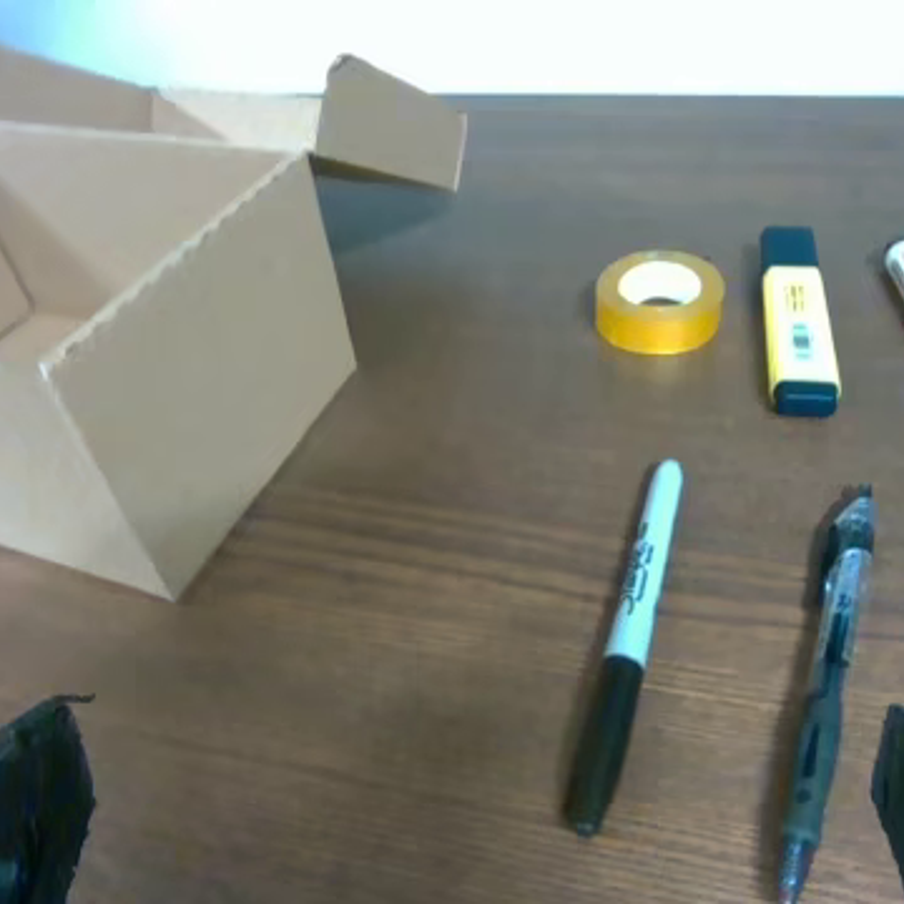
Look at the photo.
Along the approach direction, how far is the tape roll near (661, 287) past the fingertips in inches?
11.4
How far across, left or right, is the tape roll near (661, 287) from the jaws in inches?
2.9 right
